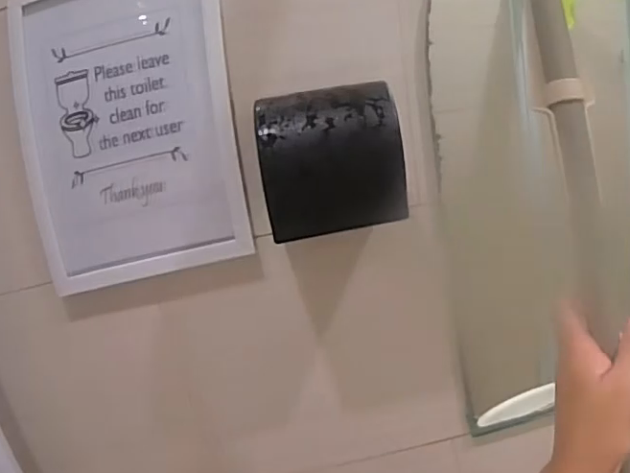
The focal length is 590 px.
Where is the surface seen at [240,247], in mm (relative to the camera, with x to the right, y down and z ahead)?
(-79, 11, 624)

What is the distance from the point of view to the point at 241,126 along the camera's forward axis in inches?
23.59

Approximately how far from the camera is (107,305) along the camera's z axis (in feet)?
2.104

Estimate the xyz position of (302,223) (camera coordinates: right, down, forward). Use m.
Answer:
(-0.011, -0.011, 0.508)

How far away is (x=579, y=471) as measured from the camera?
0.313 metres

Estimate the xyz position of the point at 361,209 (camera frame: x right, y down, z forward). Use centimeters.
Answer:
(3.9, -2.2, 50.2)

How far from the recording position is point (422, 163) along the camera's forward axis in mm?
619

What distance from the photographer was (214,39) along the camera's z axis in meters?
0.578

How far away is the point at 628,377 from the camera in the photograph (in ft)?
1.041

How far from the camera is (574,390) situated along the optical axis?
0.330 meters

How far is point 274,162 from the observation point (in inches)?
19.52

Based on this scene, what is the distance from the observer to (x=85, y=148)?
593mm
